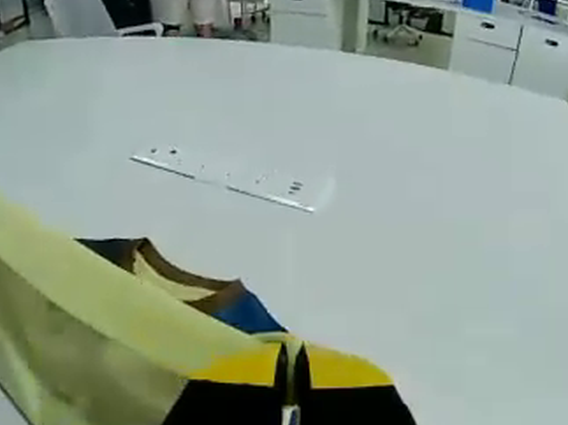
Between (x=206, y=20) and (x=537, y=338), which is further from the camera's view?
(x=206, y=20)

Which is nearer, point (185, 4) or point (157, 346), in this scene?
point (157, 346)

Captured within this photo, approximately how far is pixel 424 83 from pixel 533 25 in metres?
1.59

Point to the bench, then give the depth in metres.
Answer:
(444, 250), 0.376 metres

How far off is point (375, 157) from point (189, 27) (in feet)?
8.60

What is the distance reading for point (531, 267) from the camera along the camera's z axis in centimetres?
34.6

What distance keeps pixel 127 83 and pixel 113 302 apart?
0.78m

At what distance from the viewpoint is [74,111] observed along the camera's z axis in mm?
667

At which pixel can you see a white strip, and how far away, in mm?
(229, 181), 475 mm

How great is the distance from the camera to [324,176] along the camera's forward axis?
0.48 m

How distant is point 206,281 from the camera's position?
349 mm

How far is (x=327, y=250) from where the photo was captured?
385mm

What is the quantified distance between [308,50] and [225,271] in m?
0.75

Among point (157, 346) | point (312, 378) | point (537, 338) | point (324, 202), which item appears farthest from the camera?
point (324, 202)

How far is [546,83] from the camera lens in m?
1.69

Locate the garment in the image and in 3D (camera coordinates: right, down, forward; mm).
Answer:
(85,309), at (-84, 44, 139)

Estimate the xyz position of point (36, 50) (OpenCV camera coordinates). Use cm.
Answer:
(-106.5, -66.0, 120.5)

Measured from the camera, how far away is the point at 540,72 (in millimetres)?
1663

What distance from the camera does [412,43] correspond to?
3589 mm

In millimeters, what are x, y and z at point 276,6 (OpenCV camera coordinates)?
(-45, -1282, 2051)
